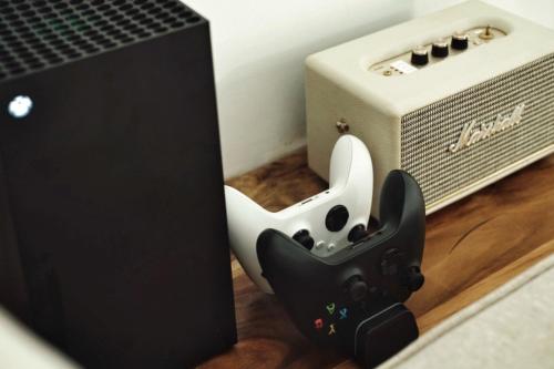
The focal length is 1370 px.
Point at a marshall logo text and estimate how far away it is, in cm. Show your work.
Pixel: (486, 129)
Edges: (449, 147), (524, 110)
Size in pixels = sqrt((524 - 449)^2 + (147 - 110)^2) = 84 px
Actual size: about 8.7 cm
Distance = focal length * actual size / size in pixels = 1370 * 8.7 / 84 = 141.9 cm
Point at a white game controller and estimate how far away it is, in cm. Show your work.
Pixel: (309, 214)
Edges: (233, 250), (372, 178)
Size in pixels = sqrt((372 - 233)^2 + (250 - 178)^2) = 157 px
Actual size: about 15.2 cm
Distance = focal length * actual size / size in pixels = 1370 * 15.2 / 157 = 132.6 cm
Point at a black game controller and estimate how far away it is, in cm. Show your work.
Pixel: (355, 279)
Edges: (299, 328), (423, 219)
Size in pixels = sqrt((423 - 299)^2 + (328 - 219)^2) = 165 px
Actual size: about 14.9 cm
Distance = focal length * actual size / size in pixels = 1370 * 14.9 / 165 = 123.7 cm
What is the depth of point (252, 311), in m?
1.335
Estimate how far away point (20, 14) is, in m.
1.130
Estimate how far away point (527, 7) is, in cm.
175.7
